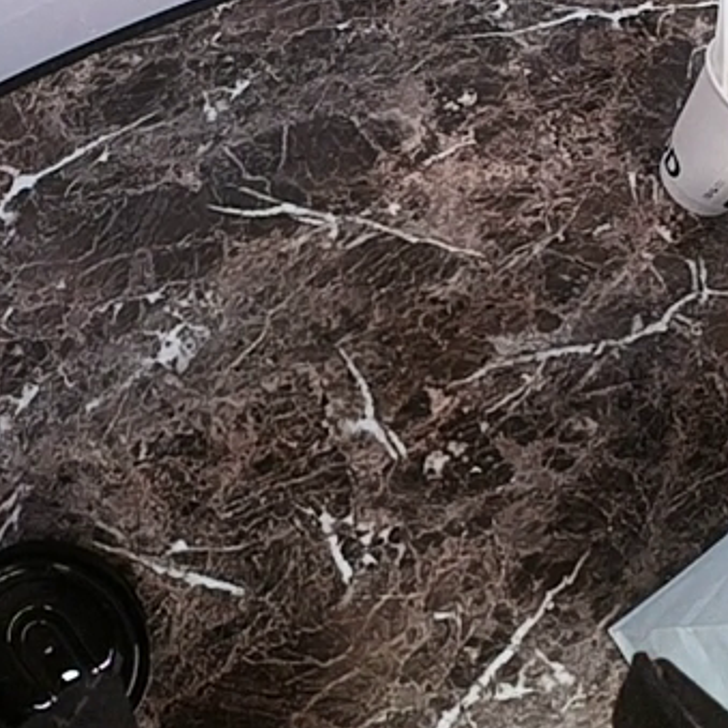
1. Cropping steadily from the right border, which object starts losing pixels first: the black lid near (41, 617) or the cup?
A. the cup B. the black lid
A
2. If I stand where the camera is, which way do I move my hand to go from the black lid to the cup, right or left?
A. right B. left
A
3. If a horizontal line swept down the image from its top edge, which would it touch first, the cup or the black lid?
A. the cup B. the black lid
A
4. Plotting raw top-origin pixel (x, y) centers on a standard y-up chart, which point sits nearer the chart's top, the cup or the black lid?
A. the cup B. the black lid
B
